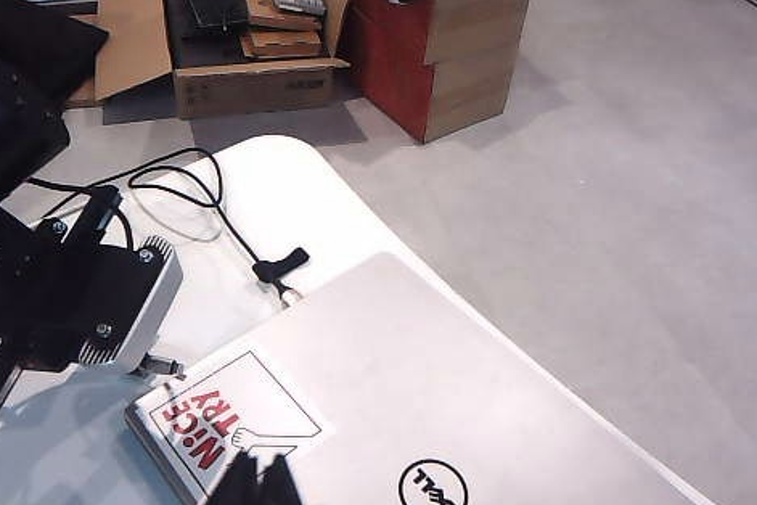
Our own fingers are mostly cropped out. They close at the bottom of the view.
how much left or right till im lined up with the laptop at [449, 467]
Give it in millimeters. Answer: Right: 74 millimeters
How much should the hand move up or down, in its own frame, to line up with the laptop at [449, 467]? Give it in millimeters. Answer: Down: 284 millimeters
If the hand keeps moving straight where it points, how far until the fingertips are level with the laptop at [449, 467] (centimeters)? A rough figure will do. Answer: 23 centimeters
